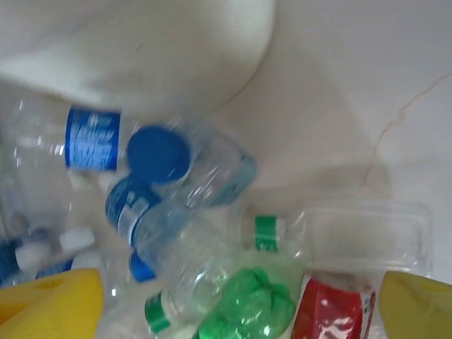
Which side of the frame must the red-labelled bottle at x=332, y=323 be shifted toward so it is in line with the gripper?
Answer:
left
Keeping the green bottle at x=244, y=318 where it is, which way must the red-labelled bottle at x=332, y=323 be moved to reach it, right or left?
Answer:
left
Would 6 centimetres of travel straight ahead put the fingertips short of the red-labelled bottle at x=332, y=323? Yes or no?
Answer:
yes
